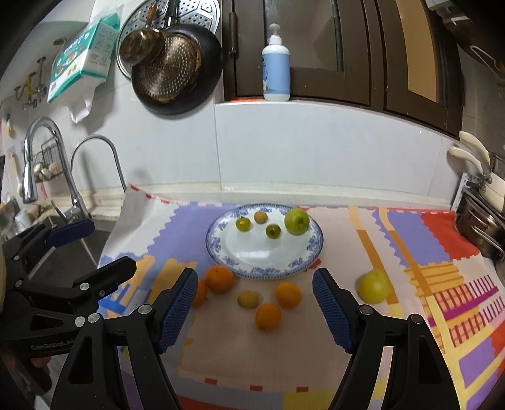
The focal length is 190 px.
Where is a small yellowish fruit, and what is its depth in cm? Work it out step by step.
Location: (248, 299)
Opposite edges: (237, 298), (259, 300)
Apparent span = √((259 - 237)² + (300 - 298)²) = 22 px
Actual span ≈ 2.8 cm
Depth = focal length · actual span / apparent span = 190 · 2.8 / 22 = 24.2 cm
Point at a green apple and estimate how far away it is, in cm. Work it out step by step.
Location: (297, 221)
Opposite edges: (296, 207), (296, 235)
Apparent span = 235 - 207 = 28 px
Actual span ≈ 5.2 cm
Depth = focal length · actual span / apparent span = 190 · 5.2 / 28 = 35.3 cm
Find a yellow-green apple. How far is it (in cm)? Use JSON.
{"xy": [373, 285], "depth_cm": 21.5}
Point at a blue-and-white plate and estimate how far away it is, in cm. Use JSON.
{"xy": [262, 252], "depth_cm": 33.5}
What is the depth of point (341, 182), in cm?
42.3
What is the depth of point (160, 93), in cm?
30.9
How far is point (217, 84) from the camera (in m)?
0.350
